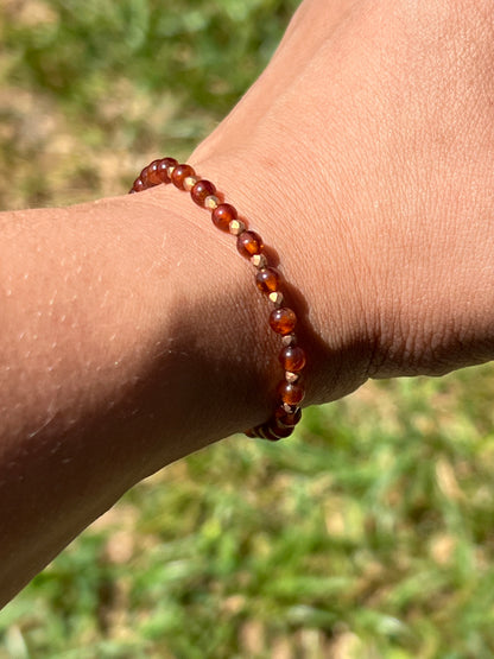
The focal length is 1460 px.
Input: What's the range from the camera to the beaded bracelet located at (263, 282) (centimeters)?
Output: 26.5 cm.
